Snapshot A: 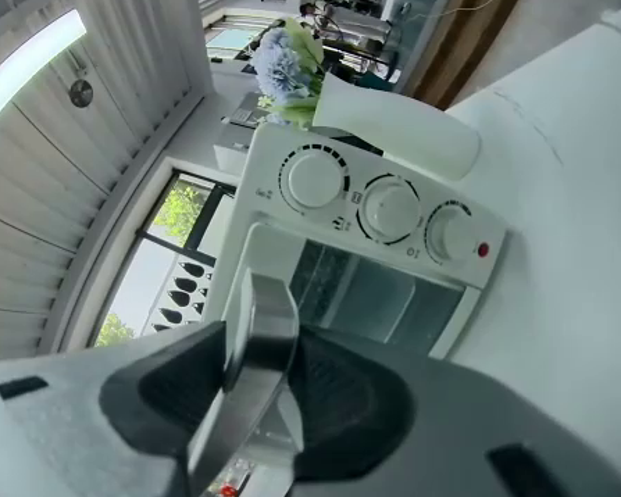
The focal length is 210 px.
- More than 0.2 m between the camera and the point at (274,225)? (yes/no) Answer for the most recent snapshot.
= No.
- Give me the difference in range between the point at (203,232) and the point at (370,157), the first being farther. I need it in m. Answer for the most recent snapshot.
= 2.00
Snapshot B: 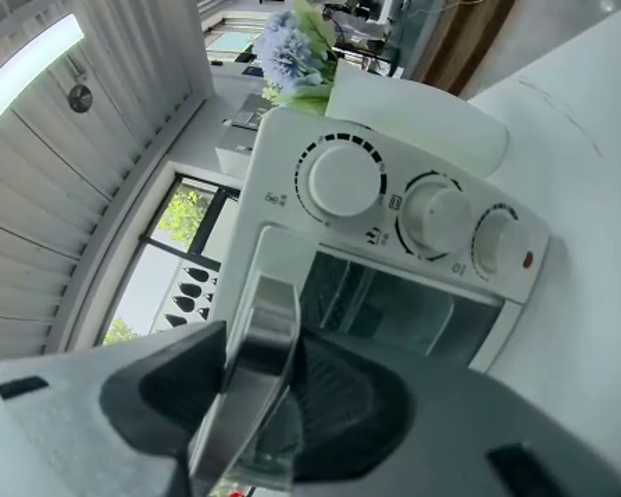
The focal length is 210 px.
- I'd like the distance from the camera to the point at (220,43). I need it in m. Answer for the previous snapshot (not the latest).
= 2.96
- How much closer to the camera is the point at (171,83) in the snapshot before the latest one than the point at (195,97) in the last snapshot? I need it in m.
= 0.46
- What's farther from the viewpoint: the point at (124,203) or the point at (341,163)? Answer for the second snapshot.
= point at (124,203)
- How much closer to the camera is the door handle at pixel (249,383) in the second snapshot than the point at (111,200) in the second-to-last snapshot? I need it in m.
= 1.49
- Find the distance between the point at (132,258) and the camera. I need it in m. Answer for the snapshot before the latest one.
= 1.88
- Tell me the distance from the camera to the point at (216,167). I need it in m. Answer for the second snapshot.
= 2.04
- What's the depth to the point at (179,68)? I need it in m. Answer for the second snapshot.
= 1.75
